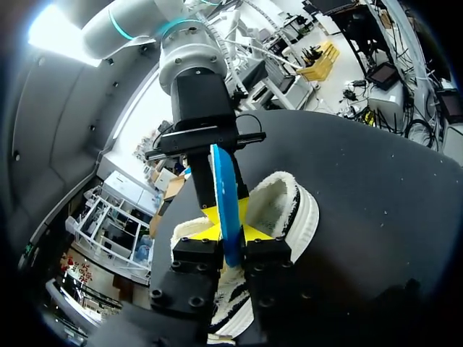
The insole seen at (226, 191) — how wide is it in reality? I need it in cm. Return JSON.
=> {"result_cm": 1.3}
